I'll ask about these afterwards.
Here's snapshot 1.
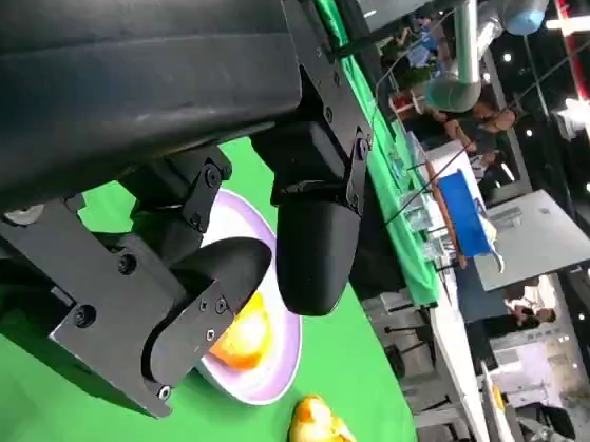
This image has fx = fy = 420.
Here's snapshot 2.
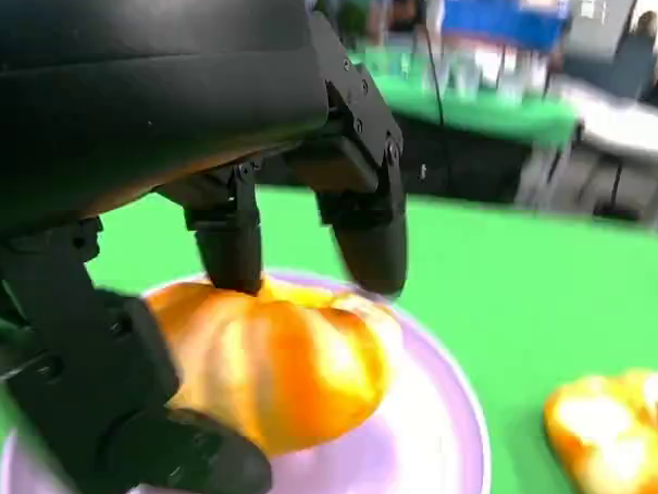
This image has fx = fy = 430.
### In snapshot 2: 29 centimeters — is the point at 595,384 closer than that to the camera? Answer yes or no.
Yes

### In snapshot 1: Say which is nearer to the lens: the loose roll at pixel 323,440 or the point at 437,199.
The loose roll at pixel 323,440

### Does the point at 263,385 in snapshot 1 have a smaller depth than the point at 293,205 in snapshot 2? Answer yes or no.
Yes

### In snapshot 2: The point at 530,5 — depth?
About 83.3 centimeters

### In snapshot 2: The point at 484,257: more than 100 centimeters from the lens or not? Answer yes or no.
No

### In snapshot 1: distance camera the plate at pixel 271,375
About 39.0 centimeters

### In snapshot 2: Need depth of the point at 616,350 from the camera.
About 29.5 centimeters

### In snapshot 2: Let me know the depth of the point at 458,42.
About 90.7 centimeters

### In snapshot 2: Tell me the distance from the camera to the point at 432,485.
About 18.3 centimeters

